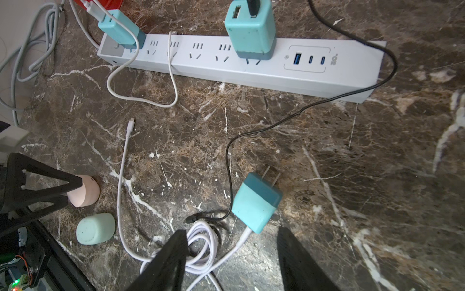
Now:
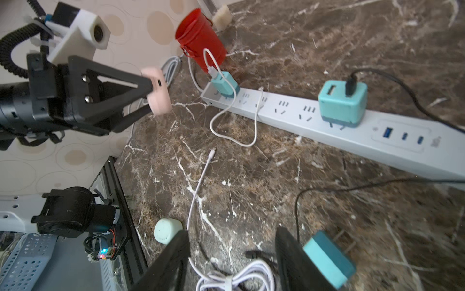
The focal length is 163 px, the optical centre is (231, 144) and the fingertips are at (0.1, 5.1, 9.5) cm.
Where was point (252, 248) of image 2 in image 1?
[193, 212]
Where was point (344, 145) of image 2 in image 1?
[262, 81]
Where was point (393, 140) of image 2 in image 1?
[301, 65]
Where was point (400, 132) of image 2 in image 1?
[307, 56]
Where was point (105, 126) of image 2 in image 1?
out of view
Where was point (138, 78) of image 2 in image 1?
out of view
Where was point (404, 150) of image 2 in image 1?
[311, 73]
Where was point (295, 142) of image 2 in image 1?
[219, 90]
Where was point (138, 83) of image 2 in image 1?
out of view
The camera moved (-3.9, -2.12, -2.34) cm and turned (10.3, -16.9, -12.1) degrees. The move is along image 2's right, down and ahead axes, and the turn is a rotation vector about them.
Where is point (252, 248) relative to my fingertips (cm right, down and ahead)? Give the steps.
Match in image 1: (193, 212)
Lens distortion: small
Without the rotation = (193, 212) rotated by (-10.3, 16.9, 12.1) degrees = (223, 241)
Disparity in x = 223 - 252 = -29 px
Pixels from centre = 223 - 231 = -8 px
Depth = (focal length * move right - pixels from centre * move ahead) / disparity = (163 * (-3.9) - (-8) * (-2.34)) / (-29) = (-635.7 - 18.72) / (-29) = -654.42 / (-29) = 22.6 cm
Right of the camera ≈ 2.8 cm
Down from the camera ≈ 13.4 cm
Offset = (right, down, depth) - fingertips = (2.8, 13.4, 22.6) - (0.1, 5.1, 9.5) = (2.7, 8.3, 13.1) cm
Would closing now pinch that exact spot? no
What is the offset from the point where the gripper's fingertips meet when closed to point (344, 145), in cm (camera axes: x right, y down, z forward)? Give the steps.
Match in image 1: (262, 81)
Lens distortion: small, but non-square pixels can throw off triangulation
Estimated depth ≈ 20.5 cm
Right of the camera = (x - centre x) * depth / focal length = (344 - 231) * 20.5 / 163 = 14.2 cm
Down from the camera = (y - centre y) * depth / focal length = (145 - 144) * 20.5 / 163 = 0.1 cm
Offset = (right, down, depth) - fingertips = (14.2, 0.1, 20.5) - (0.1, 5.1, 9.5) = (14.1, -5.0, 11.0) cm
Would closing now pinch that exact spot? no
